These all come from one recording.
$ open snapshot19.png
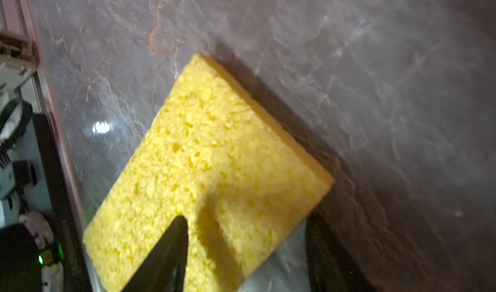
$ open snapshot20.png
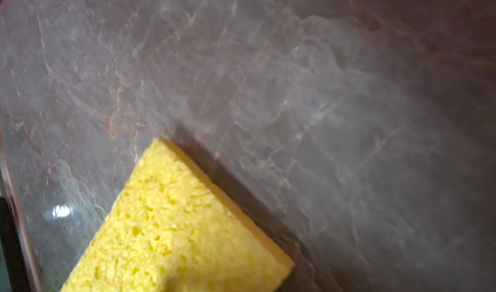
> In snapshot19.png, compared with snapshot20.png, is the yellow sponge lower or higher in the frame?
Higher
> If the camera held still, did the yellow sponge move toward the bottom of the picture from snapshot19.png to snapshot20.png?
Yes
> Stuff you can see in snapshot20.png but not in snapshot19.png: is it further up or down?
Up
